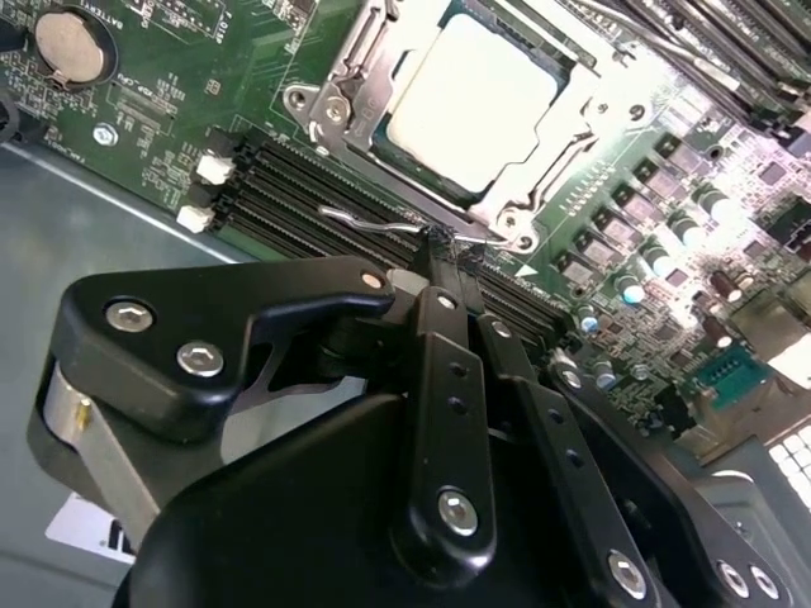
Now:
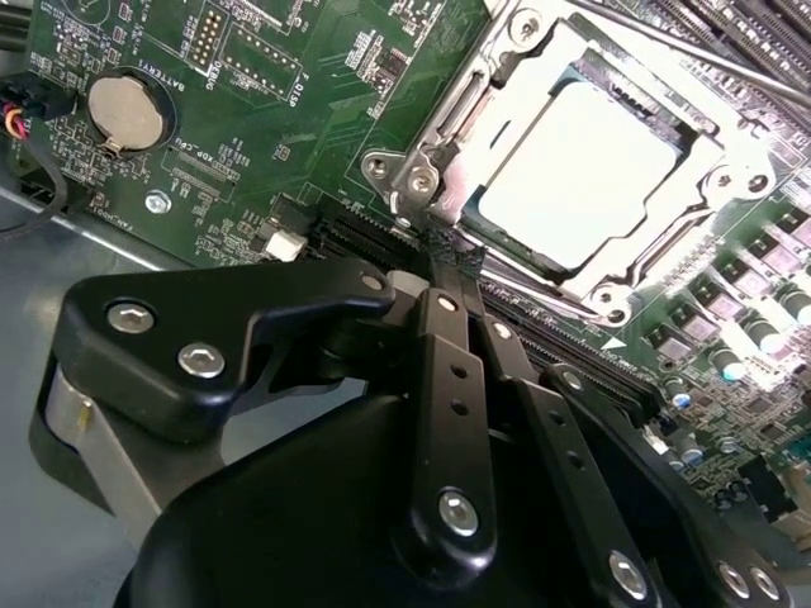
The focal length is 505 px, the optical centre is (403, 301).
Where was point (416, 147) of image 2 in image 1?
[327, 79]
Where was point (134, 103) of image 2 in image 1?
[77, 37]
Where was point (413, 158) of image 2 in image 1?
[326, 89]
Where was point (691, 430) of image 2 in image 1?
[606, 357]
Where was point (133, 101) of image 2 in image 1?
[76, 36]
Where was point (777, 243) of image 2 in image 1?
[657, 168]
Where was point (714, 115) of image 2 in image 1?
[590, 48]
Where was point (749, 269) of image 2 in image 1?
[636, 194]
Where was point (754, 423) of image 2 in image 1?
[663, 351]
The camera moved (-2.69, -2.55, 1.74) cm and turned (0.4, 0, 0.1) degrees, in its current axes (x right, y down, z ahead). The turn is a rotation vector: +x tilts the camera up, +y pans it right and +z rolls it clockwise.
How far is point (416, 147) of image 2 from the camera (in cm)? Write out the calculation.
Same point in image 1: (327, 79)
Lens distortion: small
Corrected for the turn = (327, 79) rotated by (-0.4, 0, -0.1) degrees = (327, 83)
Shift in x = 327 - 416 = -89 px
Pixels from centre = 327 - 403 = -76 px
Depth = (focal length · move right - pixels from centre · move ahead) / shift = (505 · (-2.69) - (-76) · 1.74) / (-89) = (-1358.45 - (-132.24)) / (-89) = -1226.21 / (-89) = 13.8 cm
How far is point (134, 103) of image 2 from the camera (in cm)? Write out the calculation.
Same point in image 1: (77, 37)
Lens distortion: small
Corrected for the turn = (77, 37) rotated by (-0.4, 0, -0.1) degrees = (78, 42)
Shift in y = 42 - 103 = -61 px
Pixels from centre = 42 - 301 = -259 px
Depth = (focal length · move down - pixels from centre · move ahead) / shift = (505 · (-2.55) - (-259) · 1.74) / (-61) = (-1287.75 - (-450.66)) / (-61) = -837.09 / (-61) = 13.7 cm
